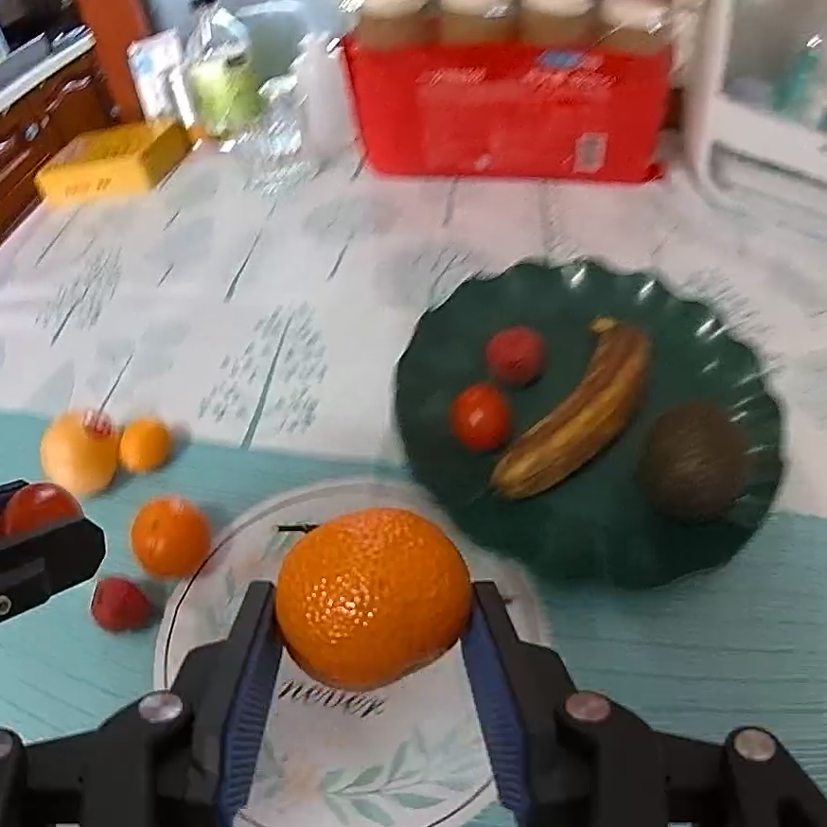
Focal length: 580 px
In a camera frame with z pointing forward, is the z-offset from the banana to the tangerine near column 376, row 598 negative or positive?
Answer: negative
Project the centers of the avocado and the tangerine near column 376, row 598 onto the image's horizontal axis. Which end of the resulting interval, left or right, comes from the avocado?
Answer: right
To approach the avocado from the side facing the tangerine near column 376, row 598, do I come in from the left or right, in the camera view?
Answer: left
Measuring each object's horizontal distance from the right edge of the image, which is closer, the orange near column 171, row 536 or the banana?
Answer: the banana
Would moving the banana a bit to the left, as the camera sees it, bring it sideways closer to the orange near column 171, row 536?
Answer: yes
